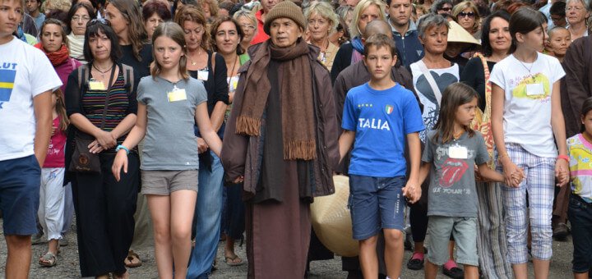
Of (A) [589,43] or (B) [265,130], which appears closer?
(B) [265,130]

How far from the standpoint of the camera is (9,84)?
10.7 metres

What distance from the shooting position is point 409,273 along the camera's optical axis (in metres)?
13.6

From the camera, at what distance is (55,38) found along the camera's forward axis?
15041 millimetres

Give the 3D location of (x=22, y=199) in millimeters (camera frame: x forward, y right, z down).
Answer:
(10696, -1814, 401)

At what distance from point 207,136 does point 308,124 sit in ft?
2.92

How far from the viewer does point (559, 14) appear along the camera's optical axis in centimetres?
1946

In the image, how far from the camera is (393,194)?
1164cm

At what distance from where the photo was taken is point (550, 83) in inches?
484

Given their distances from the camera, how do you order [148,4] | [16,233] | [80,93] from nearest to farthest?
[16,233], [80,93], [148,4]

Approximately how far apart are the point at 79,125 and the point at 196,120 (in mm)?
1220

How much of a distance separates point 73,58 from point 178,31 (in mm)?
3947

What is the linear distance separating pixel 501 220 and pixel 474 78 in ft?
3.99

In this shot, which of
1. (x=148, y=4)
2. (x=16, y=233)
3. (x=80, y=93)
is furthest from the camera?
(x=148, y=4)

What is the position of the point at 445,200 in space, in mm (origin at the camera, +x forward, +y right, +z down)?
(11885, 1100, 452)

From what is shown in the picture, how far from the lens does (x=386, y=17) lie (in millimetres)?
15364

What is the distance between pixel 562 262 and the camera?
47.4 feet

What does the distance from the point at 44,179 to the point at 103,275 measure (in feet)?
8.18

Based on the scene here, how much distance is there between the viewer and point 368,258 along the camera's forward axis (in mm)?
11724

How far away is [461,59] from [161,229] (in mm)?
4289

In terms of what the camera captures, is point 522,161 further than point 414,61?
No

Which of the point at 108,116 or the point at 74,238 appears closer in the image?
the point at 108,116

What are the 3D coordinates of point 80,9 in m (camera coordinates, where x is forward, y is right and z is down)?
(17.14, -2.29, -1.39)
